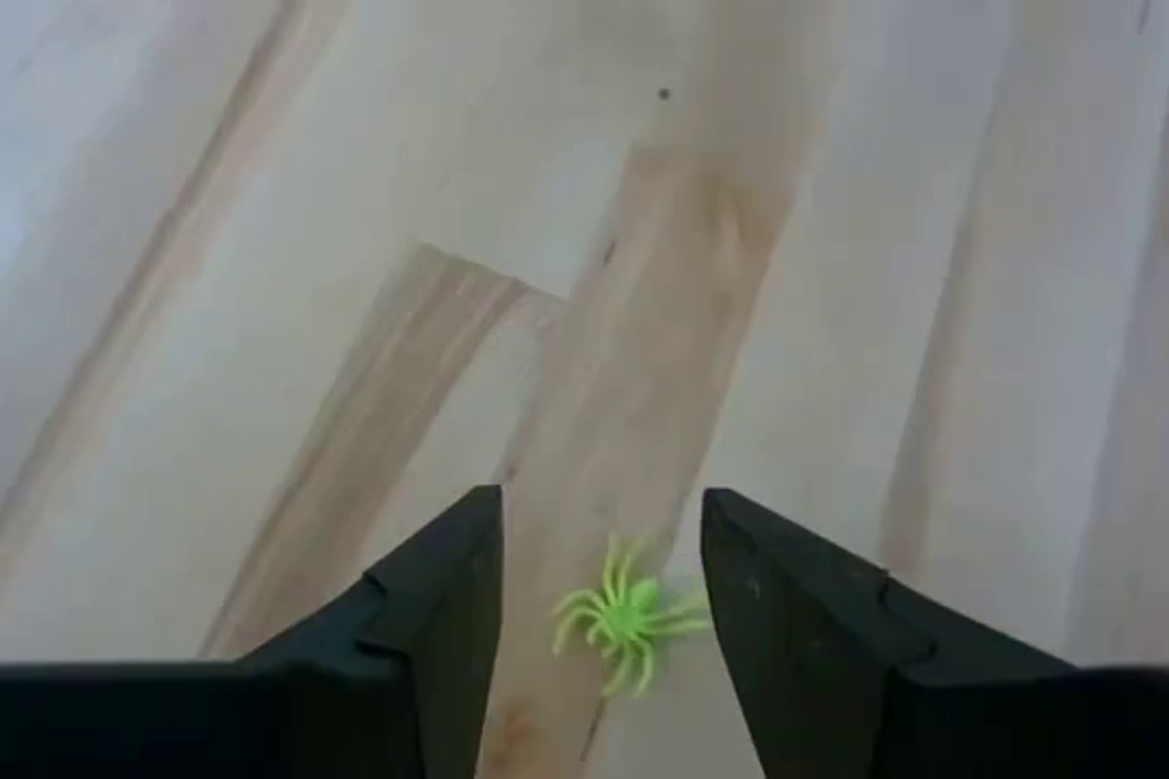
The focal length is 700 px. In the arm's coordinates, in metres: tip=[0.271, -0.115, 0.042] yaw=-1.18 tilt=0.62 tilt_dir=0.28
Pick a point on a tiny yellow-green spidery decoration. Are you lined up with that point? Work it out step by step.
Tiny yellow-green spidery decoration: pixel (618, 609)
Spot straight below the gripper: (568, 540)
Error right in the picture ≈ 0.010 m
Error up in the picture ≈ -0.015 m
Picture right, in the arm's axes = (cos(yaw), sin(yaw)) = (cos(-1.18), sin(-1.18)) = (0.381, -0.925)
Picture up, in the arm's axes = (-sin(yaw), cos(yaw)) = (0.925, 0.381)
Move = error right * picture right + error up * picture up = 0.010 * (0.381, -0.925) + (-0.015) * (0.925, 0.381) = (-0.010, -0.015) m
Goal = tip + move = (0.271, -0.115) + (-0.010, -0.015) = (0.261, -0.130) m
Distance to move = sqrt((-0.010)^2 + (-0.015)^2) = 0.018 m
Lined up (within 0.02 m)? 0.018 < 0.02, so yes
